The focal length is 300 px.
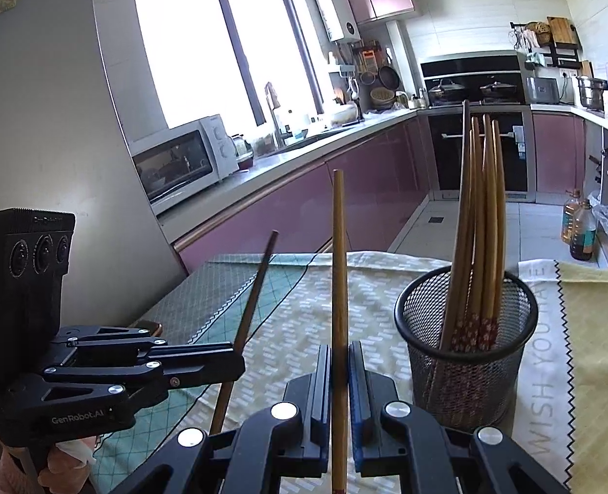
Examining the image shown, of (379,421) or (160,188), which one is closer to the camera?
(379,421)

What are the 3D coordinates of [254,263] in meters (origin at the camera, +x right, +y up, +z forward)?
(-0.087, -0.028, 0.518)

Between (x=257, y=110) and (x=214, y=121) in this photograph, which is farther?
(x=257, y=110)

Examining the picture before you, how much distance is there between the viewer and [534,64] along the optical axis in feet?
5.119

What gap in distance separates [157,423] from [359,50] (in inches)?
114.56

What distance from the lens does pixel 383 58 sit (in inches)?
92.14

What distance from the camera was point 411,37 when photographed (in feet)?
7.007

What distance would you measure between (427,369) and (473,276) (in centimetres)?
6.8

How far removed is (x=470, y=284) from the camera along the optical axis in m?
0.174

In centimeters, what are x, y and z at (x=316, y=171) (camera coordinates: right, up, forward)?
(4.3, 29.0, 113.2)

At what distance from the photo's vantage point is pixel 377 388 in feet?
0.280

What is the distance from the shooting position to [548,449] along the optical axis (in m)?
0.115

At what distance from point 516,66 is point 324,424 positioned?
2.751 meters

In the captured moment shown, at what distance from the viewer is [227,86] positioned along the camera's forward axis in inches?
61.90

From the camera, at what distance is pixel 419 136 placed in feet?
6.870

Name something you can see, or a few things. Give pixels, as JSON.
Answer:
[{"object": "mesh holder", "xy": [467, 362]}]

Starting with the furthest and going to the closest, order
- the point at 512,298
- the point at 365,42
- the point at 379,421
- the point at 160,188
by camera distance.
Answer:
the point at 365,42, the point at 160,188, the point at 512,298, the point at 379,421

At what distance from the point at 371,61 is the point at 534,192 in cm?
179.0
